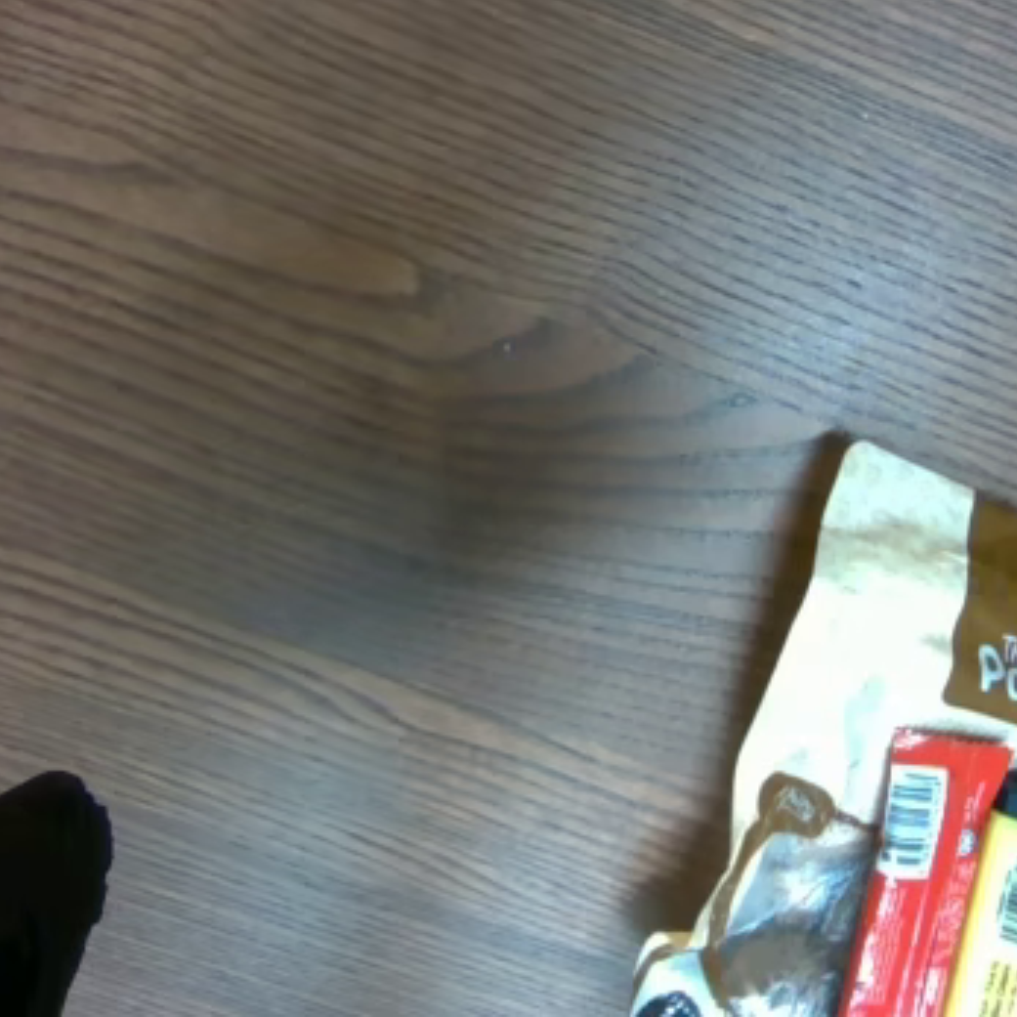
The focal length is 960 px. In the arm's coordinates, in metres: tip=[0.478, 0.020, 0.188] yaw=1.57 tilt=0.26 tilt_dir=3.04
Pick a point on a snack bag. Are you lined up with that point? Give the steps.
Snack bag: pixel (992, 631)
Where the gripper would land: (568, 480)
Offset right in the image: about 0.117 m
Offset up in the image: about -0.035 m
Image right, in the arm's axes = (cos(yaw), sin(yaw)) = (cos(1.57), sin(1.57)) = (0.001, 1.000)
Image up, in the arm's axes = (-sin(yaw), cos(yaw)) = (-1.000, 0.001)
Move = offset right * image right + offset up * image up = 0.117 * (0.001, 1.000) + (-0.035) * (-1.000, 0.001) = (0.035, 0.117) m
Target = tip + move = (0.478, 0.020) + (0.035, 0.117) = (0.513, 0.137) m
Distance to move = sqrt(0.035^2 + 0.117^2) = 0.122 m
Lined up (within 0.02 m)? 0.122 >= 0.02, so no
